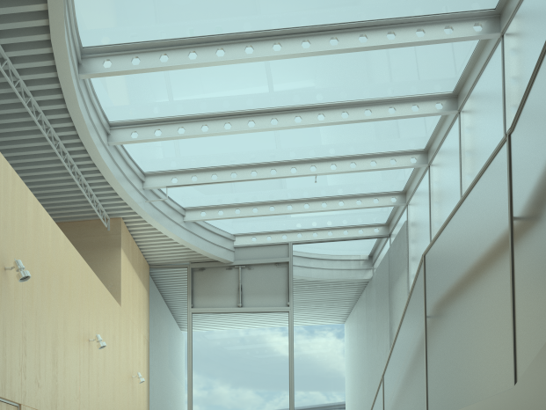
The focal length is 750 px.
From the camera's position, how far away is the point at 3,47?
25.1ft

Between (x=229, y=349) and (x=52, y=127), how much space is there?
21.8ft

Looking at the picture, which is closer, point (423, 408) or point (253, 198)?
point (423, 408)

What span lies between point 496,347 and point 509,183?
642mm

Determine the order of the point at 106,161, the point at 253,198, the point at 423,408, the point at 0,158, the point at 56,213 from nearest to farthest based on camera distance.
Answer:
1. the point at 423,408
2. the point at 0,158
3. the point at 106,161
4. the point at 56,213
5. the point at 253,198

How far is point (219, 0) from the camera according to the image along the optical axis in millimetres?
8187

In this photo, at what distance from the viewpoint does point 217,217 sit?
13573 millimetres

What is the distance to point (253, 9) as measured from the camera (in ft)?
27.5

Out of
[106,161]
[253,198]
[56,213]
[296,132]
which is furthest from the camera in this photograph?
[253,198]

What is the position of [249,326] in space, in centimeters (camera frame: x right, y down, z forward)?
(-45, 229, 1465)

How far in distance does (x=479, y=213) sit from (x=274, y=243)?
11.7 metres

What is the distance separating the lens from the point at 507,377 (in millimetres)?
2941

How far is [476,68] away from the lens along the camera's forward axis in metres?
9.73

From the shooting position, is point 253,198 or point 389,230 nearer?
point 253,198

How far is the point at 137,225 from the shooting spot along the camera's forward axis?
1279 centimetres

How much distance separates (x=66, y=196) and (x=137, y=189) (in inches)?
42.0

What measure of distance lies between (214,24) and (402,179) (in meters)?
5.56

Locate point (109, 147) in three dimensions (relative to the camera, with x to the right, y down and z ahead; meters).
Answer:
(-2.13, -0.71, 10.36)

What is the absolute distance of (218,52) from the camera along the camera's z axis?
9.05 metres

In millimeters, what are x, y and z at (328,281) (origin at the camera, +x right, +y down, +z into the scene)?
(1092, 1446, 14993)

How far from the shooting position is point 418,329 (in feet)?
15.3

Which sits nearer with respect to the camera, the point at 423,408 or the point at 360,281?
the point at 423,408

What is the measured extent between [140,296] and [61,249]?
5.43m
